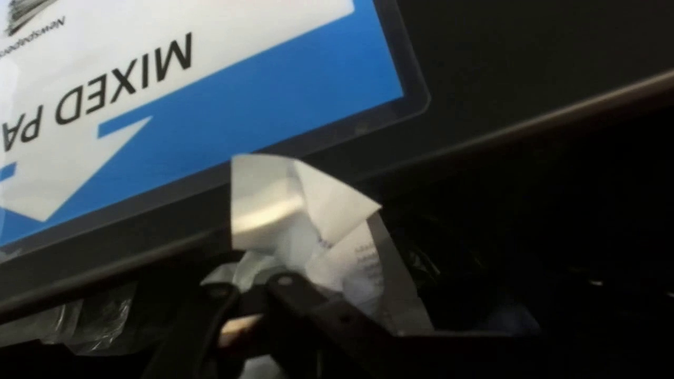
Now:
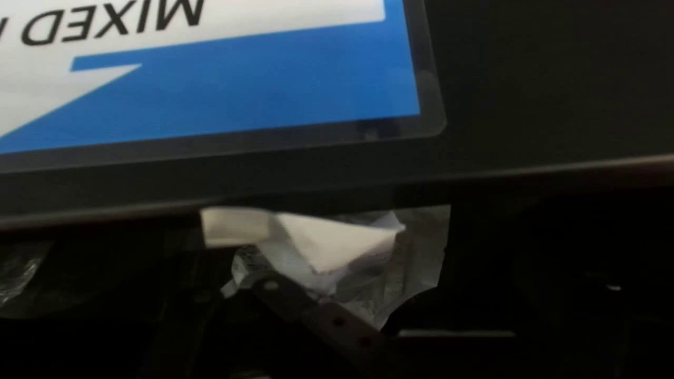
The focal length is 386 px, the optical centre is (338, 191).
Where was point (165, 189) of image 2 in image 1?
[192, 223]
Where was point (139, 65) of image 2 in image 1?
[150, 117]
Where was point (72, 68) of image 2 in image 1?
[99, 135]
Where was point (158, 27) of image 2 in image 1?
[158, 78]
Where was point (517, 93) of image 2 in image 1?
[498, 49]
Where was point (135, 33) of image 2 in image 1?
[141, 89]
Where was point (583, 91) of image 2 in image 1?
[568, 27]
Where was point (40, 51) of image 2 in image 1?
[72, 126]
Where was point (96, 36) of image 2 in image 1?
[111, 101]
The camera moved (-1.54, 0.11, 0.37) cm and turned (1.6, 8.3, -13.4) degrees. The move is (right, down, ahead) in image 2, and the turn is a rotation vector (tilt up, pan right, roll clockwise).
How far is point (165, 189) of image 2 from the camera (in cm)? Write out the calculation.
Match in image 1: (192, 223)
Lens distortion: small
Without the rotation = (192, 223) rotated by (-1.6, -8.3, 13.4) degrees = (119, 192)
Parallax in x = 119 − 165 = -46 px
Pixels from centre = 119 − 338 = -219 px
Depth = (focal length × move right − pixels from centre × move ahead) / parallax = (386 × (-1.54) − (-219) × 0.37) / (-46) = (-594.44 − (-81.03)) / (-46) = -513.41 / (-46) = 11.2 cm
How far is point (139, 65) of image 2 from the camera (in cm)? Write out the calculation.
Match in image 1: (150, 117)
Lens distortion: small
Without the rotation = (150, 117) rotated by (-1.6, -8.3, 13.4) degrees = (101, 71)
Parallax in x = 101 − 139 = -38 px
Pixels from centre = 101 − 338 = -237 px
Depth = (focal length × move right − pixels from centre × move ahead) / parallax = (386 × (-1.54) − (-237) × 0.37) / (-38) = (-594.44 − (-87.69)) / (-38) = -506.75 / (-38) = 13.3 cm
